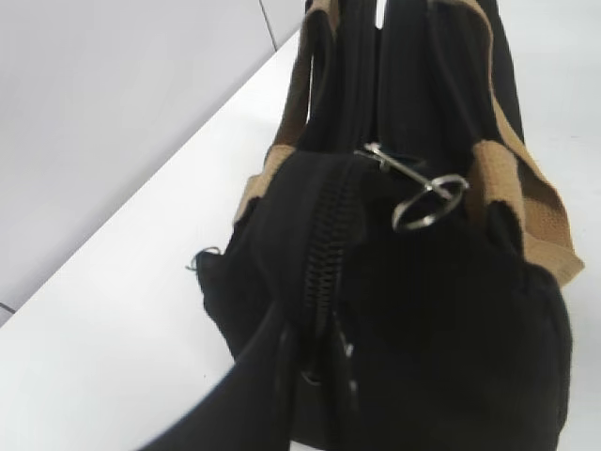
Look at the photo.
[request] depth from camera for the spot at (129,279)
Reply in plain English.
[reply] Looks like 14 in.
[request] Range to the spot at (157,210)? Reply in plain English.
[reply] I'd estimate 16 in.
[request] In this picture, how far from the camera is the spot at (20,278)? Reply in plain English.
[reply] That's 16 in.
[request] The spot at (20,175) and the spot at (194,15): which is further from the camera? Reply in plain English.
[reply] Farther: the spot at (194,15)
